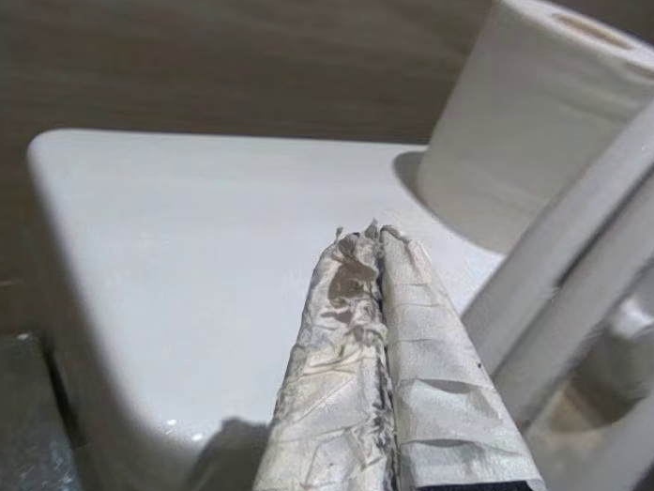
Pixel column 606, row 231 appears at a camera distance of fifteen centimetres.
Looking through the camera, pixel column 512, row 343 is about fifteen centimetres away.
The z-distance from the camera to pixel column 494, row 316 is fifteen centimetres.
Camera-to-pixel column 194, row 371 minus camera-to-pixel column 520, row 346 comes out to six centimetres.
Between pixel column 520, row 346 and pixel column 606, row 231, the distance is three centimetres.
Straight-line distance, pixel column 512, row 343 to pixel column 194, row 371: eleven centimetres.
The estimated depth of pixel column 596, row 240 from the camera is fifteen centimetres.
